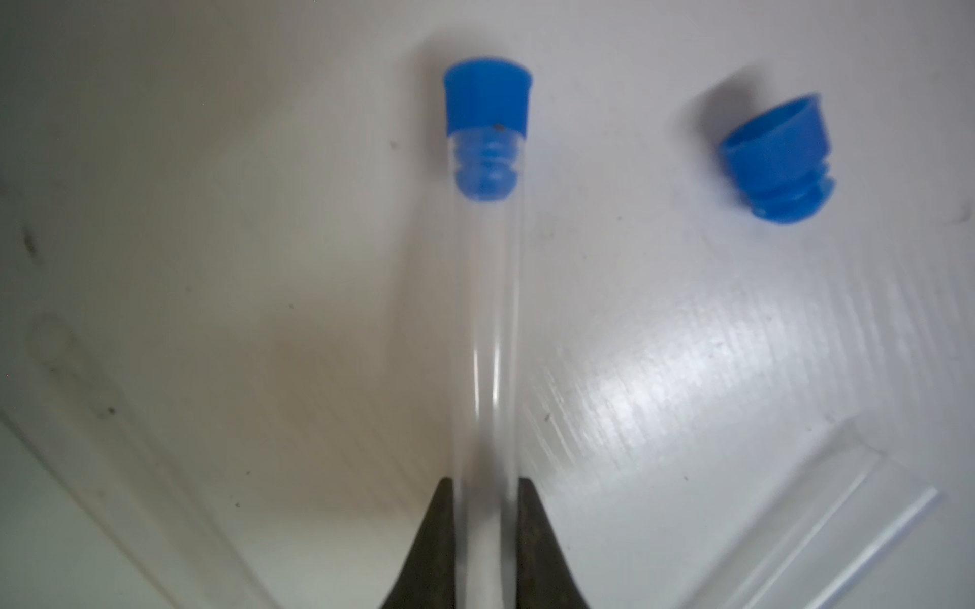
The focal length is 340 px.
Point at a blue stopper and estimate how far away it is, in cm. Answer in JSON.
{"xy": [773, 153], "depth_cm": 6.5}
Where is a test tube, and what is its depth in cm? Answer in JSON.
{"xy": [485, 85], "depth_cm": 6.6}
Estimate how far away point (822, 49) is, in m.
0.071
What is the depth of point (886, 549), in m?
0.098
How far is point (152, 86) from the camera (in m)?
0.078
